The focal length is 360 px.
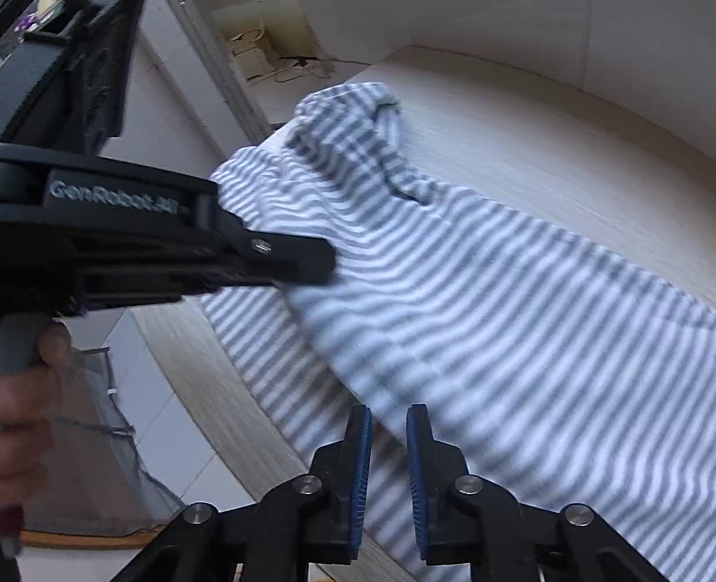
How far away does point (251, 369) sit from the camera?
16.3 centimetres

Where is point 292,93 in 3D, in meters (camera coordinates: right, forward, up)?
(-0.433, 1.998, 1.253)

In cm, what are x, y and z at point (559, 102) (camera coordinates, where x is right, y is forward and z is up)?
(15.2, 22.1, 15.4)

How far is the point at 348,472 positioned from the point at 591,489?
0.089 meters

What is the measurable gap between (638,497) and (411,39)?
42.7 centimetres

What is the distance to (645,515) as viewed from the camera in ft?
0.264

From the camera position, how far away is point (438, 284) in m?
0.161

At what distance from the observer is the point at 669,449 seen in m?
0.093

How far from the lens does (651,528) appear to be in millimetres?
77

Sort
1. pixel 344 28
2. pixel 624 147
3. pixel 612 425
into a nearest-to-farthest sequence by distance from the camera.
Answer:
pixel 612 425 → pixel 624 147 → pixel 344 28

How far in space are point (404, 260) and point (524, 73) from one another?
9.01 inches

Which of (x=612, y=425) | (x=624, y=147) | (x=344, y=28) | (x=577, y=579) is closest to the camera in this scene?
(x=577, y=579)

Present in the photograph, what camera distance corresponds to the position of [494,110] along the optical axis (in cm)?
22.3

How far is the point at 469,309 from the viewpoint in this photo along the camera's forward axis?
151mm

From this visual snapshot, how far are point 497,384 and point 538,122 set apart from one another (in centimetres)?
19.2

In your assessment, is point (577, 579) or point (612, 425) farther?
point (612, 425)

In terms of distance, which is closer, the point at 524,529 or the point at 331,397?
the point at 524,529

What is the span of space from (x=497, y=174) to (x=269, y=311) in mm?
146

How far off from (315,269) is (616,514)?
147 millimetres

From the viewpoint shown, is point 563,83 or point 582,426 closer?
point 582,426

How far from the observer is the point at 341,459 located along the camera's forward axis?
0.086 meters

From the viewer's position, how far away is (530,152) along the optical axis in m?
0.194

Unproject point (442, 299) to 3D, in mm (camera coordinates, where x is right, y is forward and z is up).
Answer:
(37, 156, -3)
